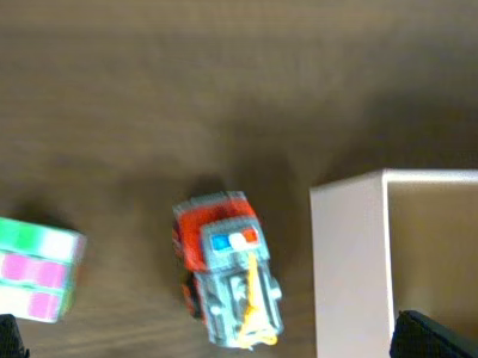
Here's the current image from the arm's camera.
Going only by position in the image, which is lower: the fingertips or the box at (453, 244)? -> the fingertips
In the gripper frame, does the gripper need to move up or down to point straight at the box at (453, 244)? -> down
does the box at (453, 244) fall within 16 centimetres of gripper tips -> no
